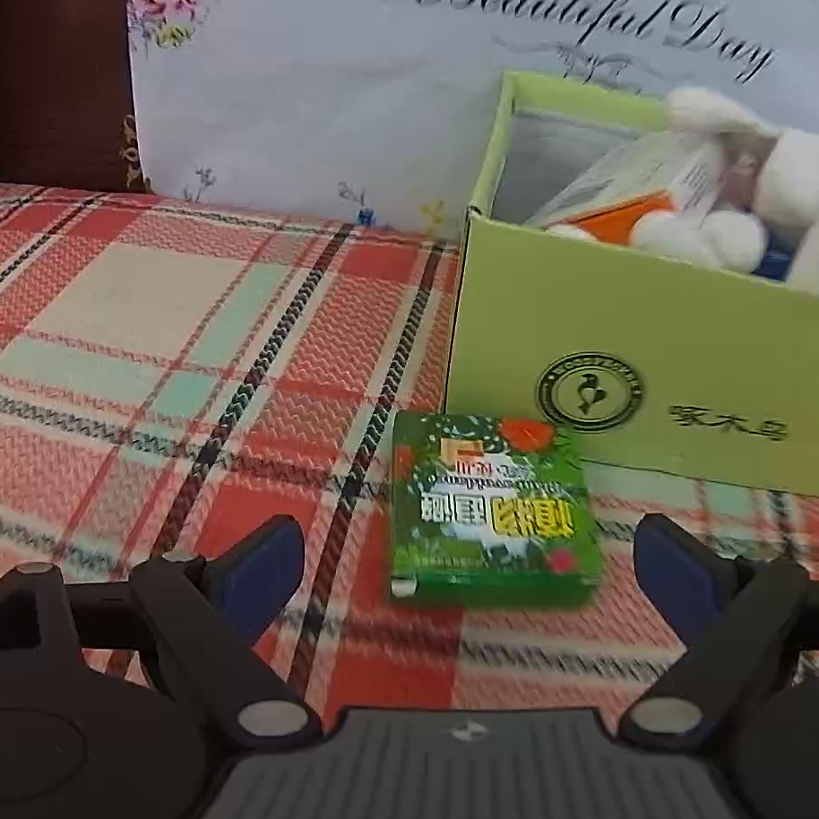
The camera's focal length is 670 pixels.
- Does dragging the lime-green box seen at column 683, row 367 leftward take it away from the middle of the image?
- No.
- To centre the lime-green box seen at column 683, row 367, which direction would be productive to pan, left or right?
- Right.
